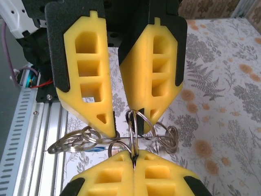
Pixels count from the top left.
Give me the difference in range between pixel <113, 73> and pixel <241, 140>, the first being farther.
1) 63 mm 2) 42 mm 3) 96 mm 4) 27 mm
3

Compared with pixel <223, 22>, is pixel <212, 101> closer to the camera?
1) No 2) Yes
2

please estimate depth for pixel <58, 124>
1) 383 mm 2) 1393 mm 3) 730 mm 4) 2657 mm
1

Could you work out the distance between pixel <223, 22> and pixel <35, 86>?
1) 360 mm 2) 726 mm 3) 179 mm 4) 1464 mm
2

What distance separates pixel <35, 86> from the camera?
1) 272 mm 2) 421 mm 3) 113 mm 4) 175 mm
2

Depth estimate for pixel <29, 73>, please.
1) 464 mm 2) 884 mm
1

